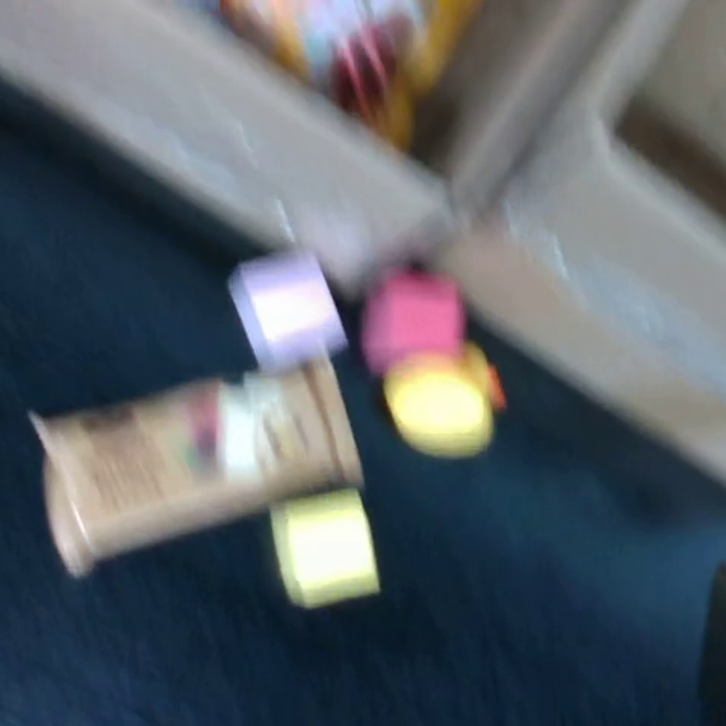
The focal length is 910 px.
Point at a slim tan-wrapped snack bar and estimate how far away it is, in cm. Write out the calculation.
Location: (176, 462)
Edge pixels: (47, 497), (351, 434)
Size in pixels = sqrt((351 - 47)**2 + (497 - 434)**2) = 310 px
Physical size ~ 13.6 cm
Distance from the camera = focal length * physical size / size in pixels = 910 * 13.6 / 310 = 39.9 cm
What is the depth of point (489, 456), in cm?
47.2
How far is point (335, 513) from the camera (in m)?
0.43
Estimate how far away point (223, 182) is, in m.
0.42
